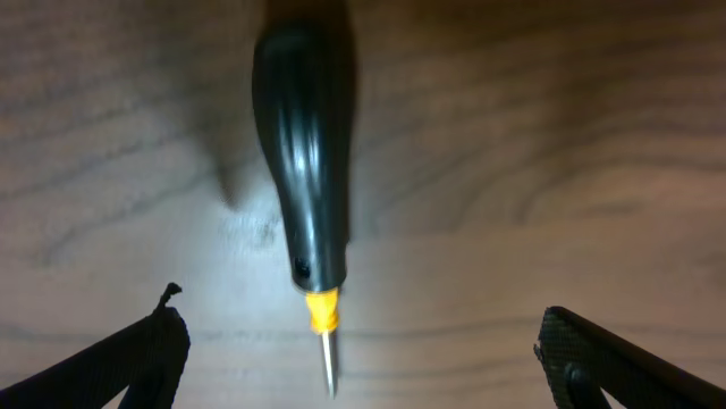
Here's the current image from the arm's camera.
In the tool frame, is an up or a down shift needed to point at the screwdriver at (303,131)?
up
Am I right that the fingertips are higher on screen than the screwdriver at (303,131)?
no
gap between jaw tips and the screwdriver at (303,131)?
around 2.1 inches
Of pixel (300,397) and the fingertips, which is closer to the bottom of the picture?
pixel (300,397)
